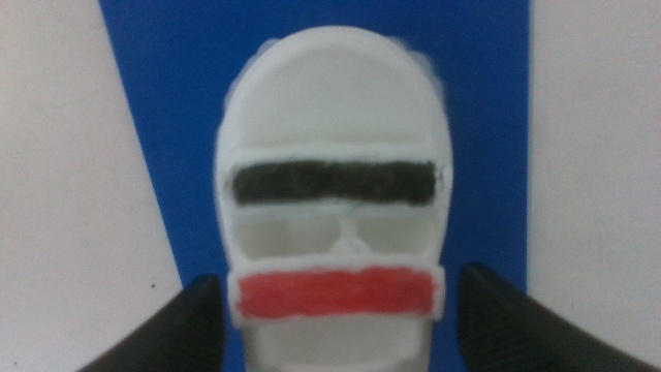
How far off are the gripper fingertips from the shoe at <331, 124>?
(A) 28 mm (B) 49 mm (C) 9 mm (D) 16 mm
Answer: (B) 49 mm
